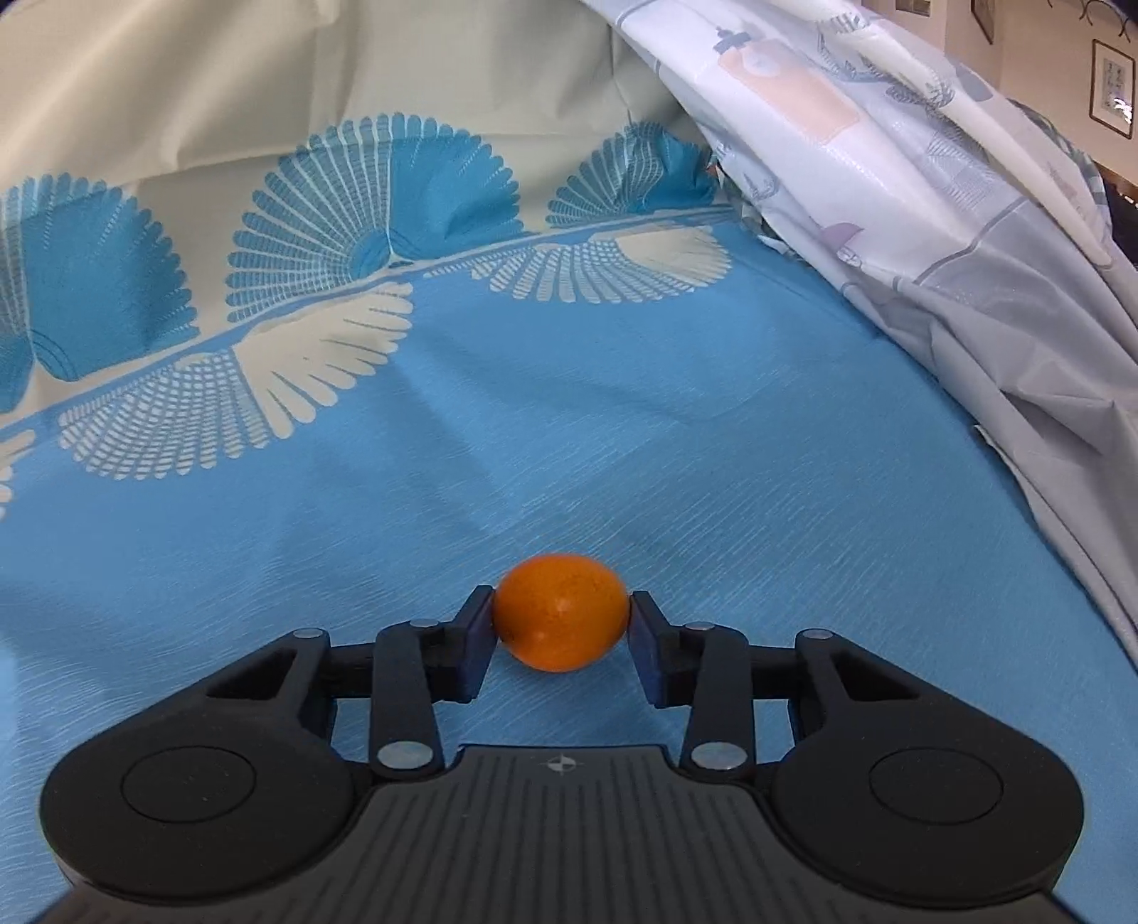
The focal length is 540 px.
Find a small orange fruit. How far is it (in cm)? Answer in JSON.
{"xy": [560, 612], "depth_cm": 12.3}
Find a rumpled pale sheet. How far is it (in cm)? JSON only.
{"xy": [961, 214], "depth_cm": 27.4}
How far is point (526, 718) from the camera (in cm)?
14.4
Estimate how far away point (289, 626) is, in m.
0.16
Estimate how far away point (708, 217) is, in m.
0.49
